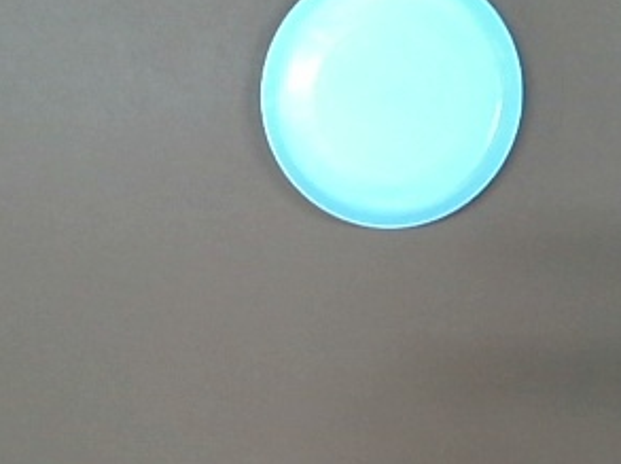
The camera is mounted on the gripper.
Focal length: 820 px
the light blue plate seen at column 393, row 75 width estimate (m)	0.185
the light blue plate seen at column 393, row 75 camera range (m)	0.589
